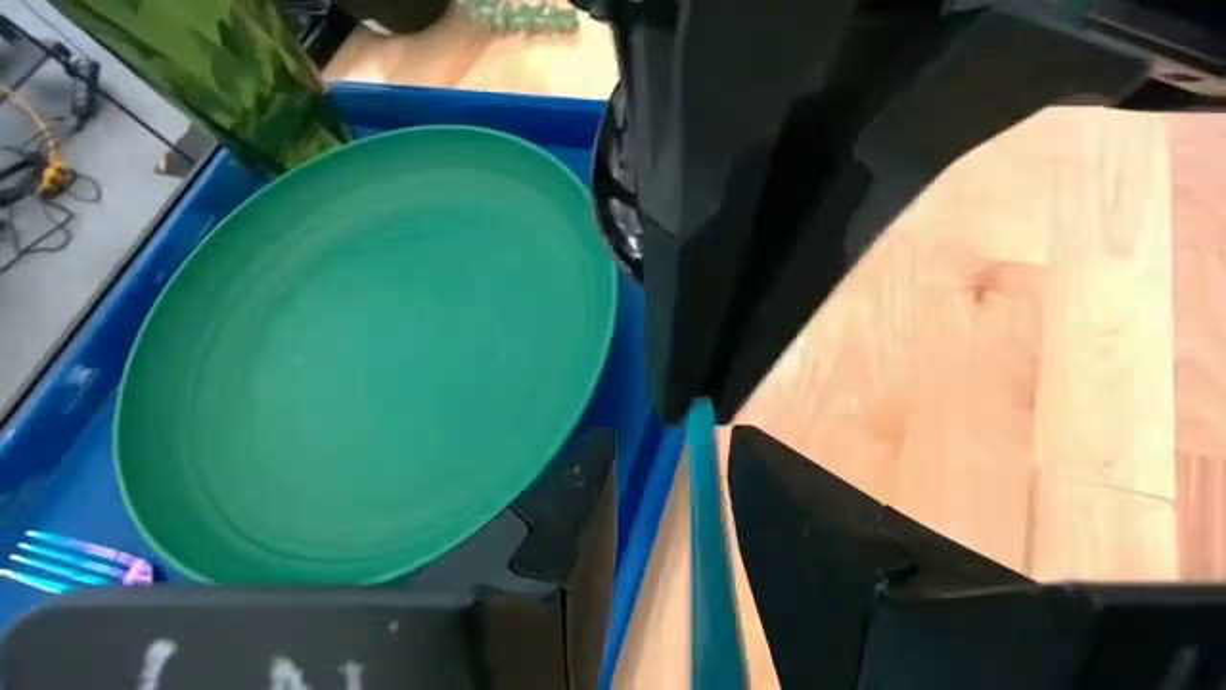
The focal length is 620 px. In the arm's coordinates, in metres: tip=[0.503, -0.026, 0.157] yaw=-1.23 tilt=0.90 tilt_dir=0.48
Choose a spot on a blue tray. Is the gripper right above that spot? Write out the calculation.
Blue tray: pixel (58, 476)
Going straight down, the gripper lands at: (676, 460)
Offset right in the image ≈ -0.348 m
Offset up in the image ≈ 0.075 m, ignoring height (the point only appears below the landing spot because of the viewpoint)
Image right, in the arm's axes = (cos(yaw), sin(yaw)) = (cos(-1.23), sin(-1.23)) = (0.334, -0.942)
Image up, in the arm's axes = (-sin(yaw), cos(yaw)) = (0.942, 0.334)
Move = offset right × image right + offset up × image up = -0.348 × (0.334, -0.942) + 0.075 × (0.942, 0.334) = (-0.046, 0.353) m
Target = tip + move = (0.503, -0.026) + (-0.046, 0.353) = (0.457, 0.327) m
Distance to move = √((-0.046)² + 0.353²) = 0.356 m
Lined up (within 0.02 m)? 0.356 ≥ 0.02, so no
